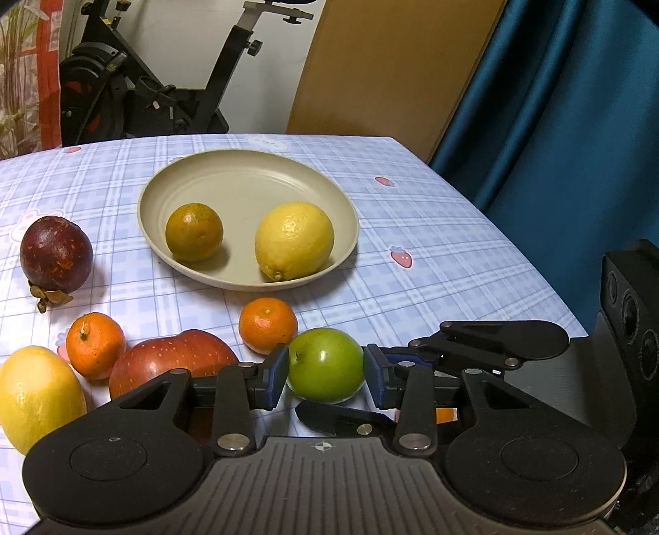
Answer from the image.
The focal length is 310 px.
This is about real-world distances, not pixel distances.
The distance separating pixel (447, 174) and pixel (234, 473) is roughly 699 mm.
In camera coordinates, pixel (338, 269) has a depth of 267 mm.
The distance from pixel (219, 410) to pixel (435, 29) is 643 mm.
The range from the camera to pixel (489, 323) is 172 mm.
Relative to the camera, pixel (435, 29) sits at a depth of 405 mm.
